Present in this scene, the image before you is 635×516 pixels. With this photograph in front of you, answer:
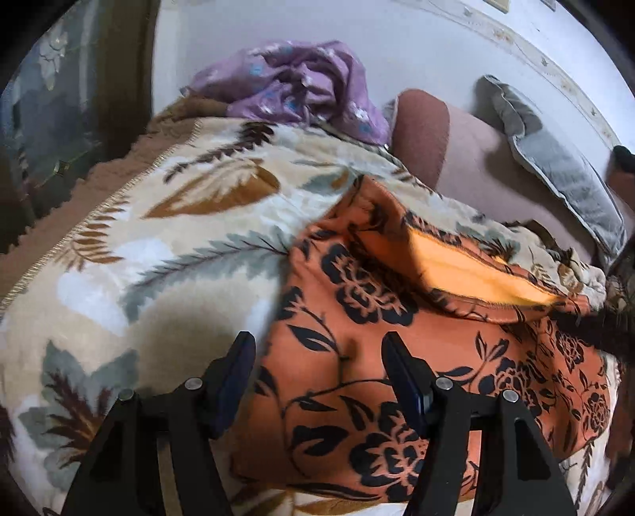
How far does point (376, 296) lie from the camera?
0.573 ft

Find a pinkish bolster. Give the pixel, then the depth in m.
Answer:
[445, 151], 0.385 m

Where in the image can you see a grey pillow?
(556, 159)

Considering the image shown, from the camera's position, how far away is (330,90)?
1.083 feet

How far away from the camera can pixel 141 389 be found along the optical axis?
0.110 metres

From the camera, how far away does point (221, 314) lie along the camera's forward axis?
0.163 m

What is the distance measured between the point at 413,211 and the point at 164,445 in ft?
1.249

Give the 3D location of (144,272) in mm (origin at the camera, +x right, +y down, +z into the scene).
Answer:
(-153, -1, 178)

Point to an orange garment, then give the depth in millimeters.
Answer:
(364, 361), 143 millimeters

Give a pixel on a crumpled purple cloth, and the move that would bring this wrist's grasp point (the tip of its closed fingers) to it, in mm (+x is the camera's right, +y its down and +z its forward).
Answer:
[294, 87], offset (-39, -364, 209)

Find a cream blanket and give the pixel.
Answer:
(139,238)

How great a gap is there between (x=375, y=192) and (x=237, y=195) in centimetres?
15.0

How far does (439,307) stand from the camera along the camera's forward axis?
16.7cm

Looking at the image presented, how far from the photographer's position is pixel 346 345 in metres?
0.146

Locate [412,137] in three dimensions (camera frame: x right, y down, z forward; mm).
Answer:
(194, -274, 408)

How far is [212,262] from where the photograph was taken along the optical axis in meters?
0.196

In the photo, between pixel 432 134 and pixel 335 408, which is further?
pixel 432 134

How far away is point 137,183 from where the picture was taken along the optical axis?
26.5 cm

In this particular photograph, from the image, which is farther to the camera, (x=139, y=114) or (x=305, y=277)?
(x=139, y=114)

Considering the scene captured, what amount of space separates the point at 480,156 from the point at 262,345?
51.3cm

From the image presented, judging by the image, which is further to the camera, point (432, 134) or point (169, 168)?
point (432, 134)

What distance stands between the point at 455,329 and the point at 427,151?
0.383 metres
